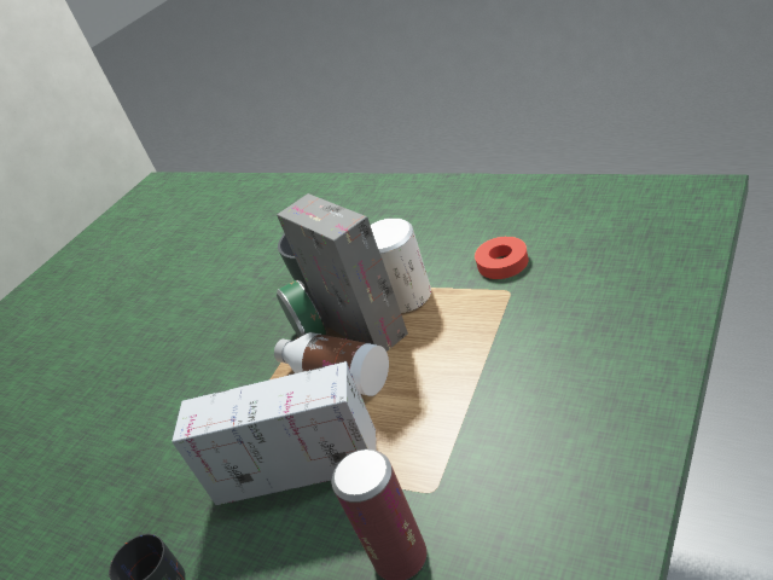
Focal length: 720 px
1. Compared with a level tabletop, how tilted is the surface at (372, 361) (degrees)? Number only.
90
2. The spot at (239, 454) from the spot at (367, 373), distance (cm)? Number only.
17.6
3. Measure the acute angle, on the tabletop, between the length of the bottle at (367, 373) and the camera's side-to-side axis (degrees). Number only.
30
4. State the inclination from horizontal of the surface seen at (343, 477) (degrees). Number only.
0
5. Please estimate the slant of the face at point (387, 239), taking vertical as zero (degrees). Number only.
89
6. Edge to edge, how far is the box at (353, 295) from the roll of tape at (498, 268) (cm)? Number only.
13.9
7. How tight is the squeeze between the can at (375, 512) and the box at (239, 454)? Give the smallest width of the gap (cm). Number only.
8.4
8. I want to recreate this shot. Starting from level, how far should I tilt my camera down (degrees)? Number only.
36
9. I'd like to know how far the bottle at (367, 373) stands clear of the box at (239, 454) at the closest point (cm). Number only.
3.9
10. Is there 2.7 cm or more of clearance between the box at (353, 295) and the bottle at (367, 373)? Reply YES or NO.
NO
